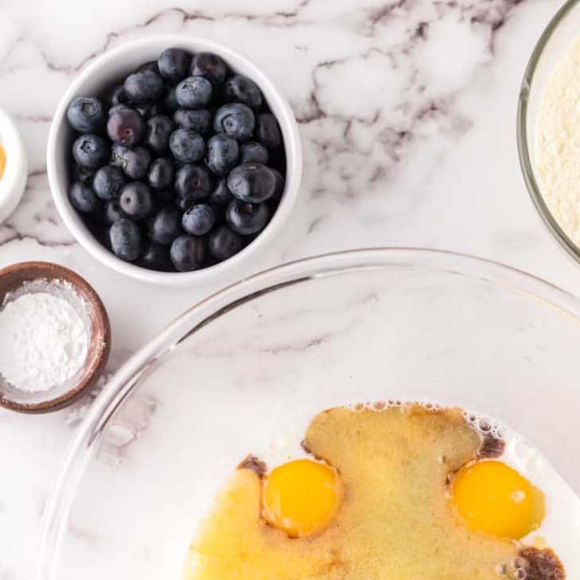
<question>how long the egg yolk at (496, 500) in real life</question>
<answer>3.7cm</answer>
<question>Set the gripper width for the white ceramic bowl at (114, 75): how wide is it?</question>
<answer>9.4cm</answer>
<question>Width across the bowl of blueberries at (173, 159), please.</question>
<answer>9.3cm</answer>
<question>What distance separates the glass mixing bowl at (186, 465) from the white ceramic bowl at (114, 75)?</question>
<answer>14.8cm</answer>
